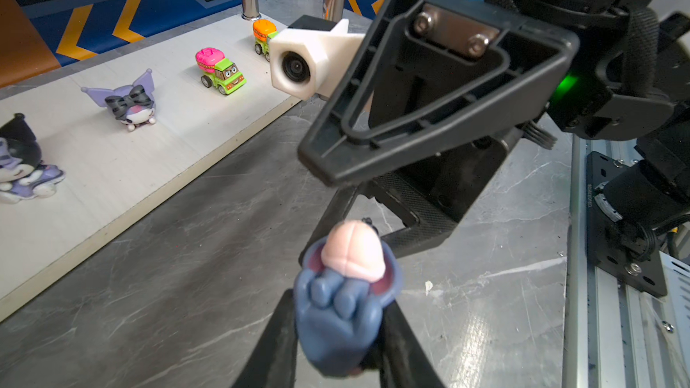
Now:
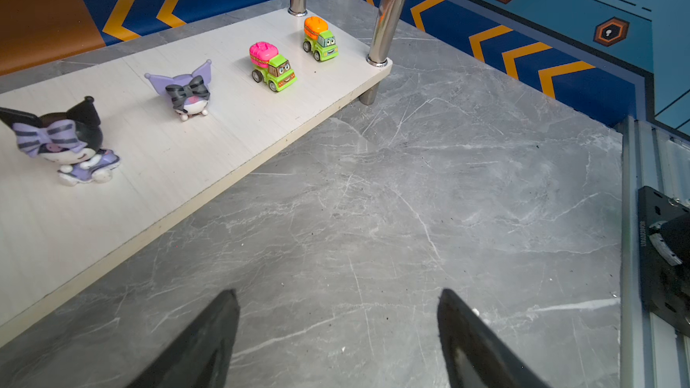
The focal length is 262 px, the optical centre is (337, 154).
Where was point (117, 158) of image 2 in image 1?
[60, 172]
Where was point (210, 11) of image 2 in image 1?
[169, 23]
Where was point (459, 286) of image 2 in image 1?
[413, 263]
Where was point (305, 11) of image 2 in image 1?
[259, 15]
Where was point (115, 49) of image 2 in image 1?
[69, 69]
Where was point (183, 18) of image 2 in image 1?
[142, 33]
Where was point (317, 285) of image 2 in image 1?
[275, 275]
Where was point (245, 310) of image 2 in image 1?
[203, 307]
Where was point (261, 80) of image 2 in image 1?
[210, 85]
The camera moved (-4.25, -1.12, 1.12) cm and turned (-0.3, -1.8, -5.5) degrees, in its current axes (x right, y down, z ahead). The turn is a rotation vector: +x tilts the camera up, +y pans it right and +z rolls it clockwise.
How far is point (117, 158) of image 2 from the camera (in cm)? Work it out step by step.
Match in image 1: (60, 172)
Lens distortion: small
With the camera's turn undone = (60, 172) rotated by (0.3, 1.8, 5.5) degrees = (77, 145)
Parallax in x = 77 − 117 = -40 px
Pixels from centre = 77 − 337 = -260 px
Depth = (focal length × move right − pixels from centre × move ahead) ÷ parallax = (262 × (-4.25) − (-260) × 1.12) ÷ (-40) = (-1113.5 − (-291.2)) ÷ (-40) = -822.3 ÷ (-40) = 20.6 cm
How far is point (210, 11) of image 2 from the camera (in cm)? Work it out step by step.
Match in image 1: (169, 23)
Lens distortion: small, but non-square pixels can throw off triangulation
Depth by eye ≈ 53.4 cm
